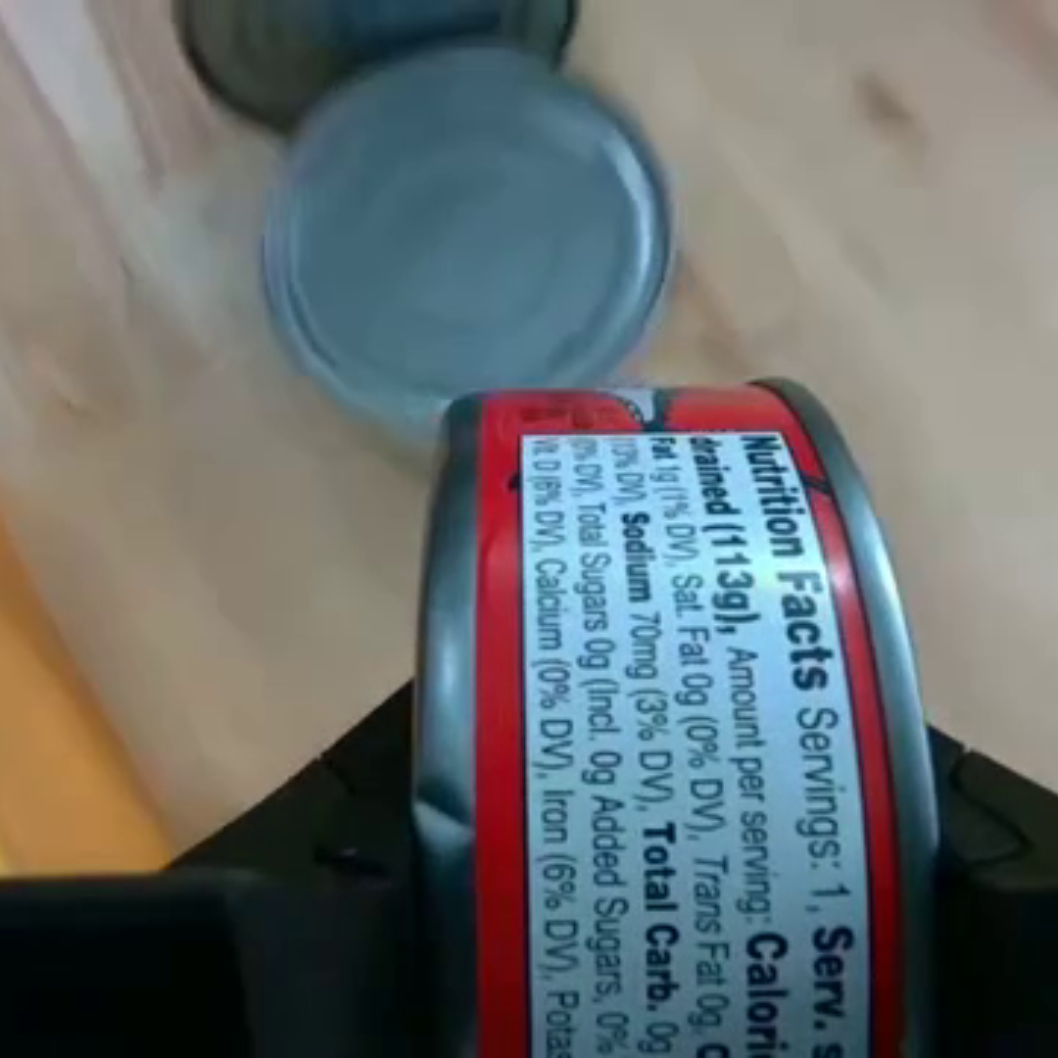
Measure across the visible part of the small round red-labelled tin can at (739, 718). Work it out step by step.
Real size ≈ 3.4 cm
Endpoints: (418, 718), (921, 718)
Apparent size = 921 - 418 = 503 px
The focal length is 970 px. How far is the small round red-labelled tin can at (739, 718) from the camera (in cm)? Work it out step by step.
Distance = focal length * real size / apparent size = 970 * 3.4 / 503 = 6.6 cm
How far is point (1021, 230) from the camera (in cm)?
22.3
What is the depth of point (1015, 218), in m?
0.224
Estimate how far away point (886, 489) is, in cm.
21.3
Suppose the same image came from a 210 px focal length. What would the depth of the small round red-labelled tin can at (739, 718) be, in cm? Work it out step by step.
Distance = focal length * real size / apparent size = 210 * 3.4 / 503 = 1.4 cm
